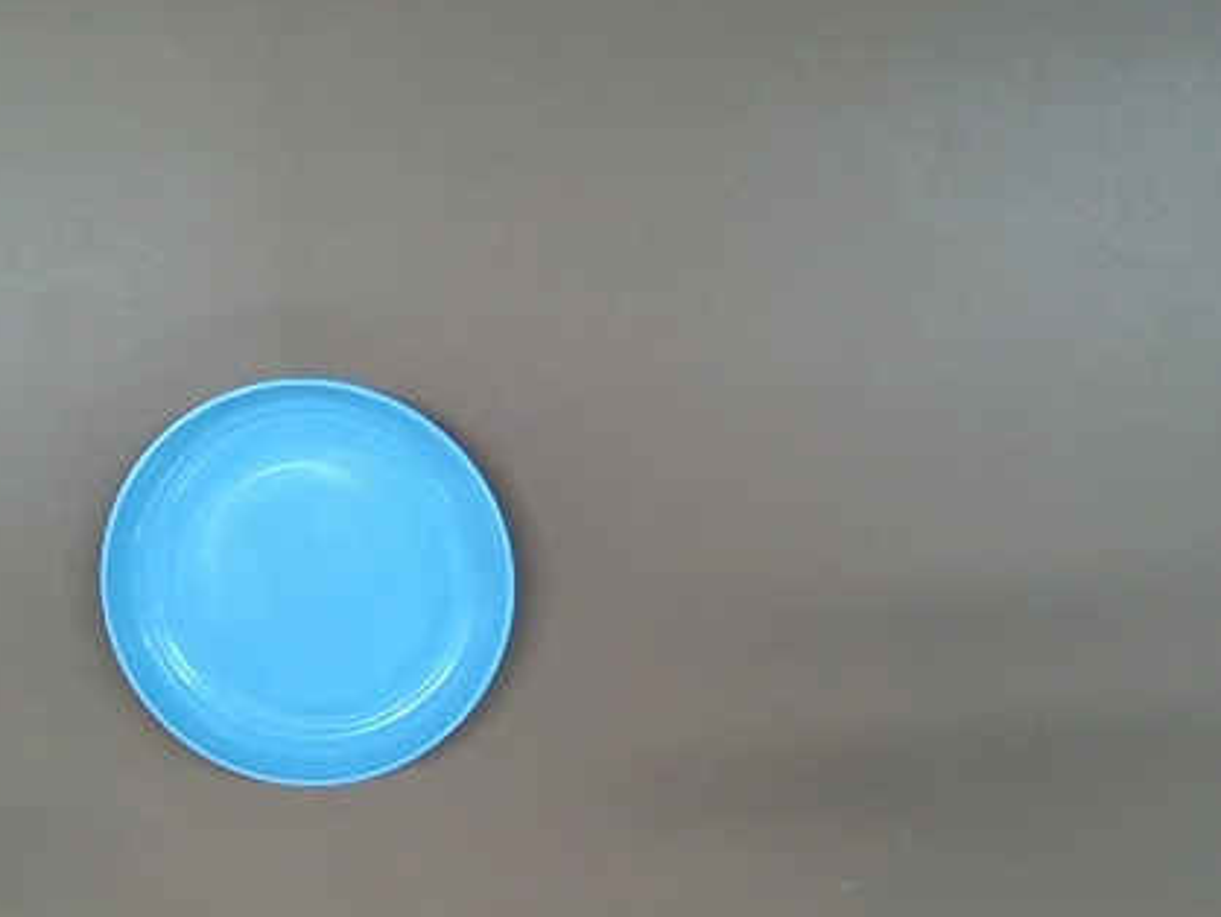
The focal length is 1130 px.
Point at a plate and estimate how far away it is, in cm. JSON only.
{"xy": [305, 559], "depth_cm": 56.2}
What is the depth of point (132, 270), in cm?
53.9
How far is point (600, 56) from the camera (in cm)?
51.7
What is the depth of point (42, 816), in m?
0.595
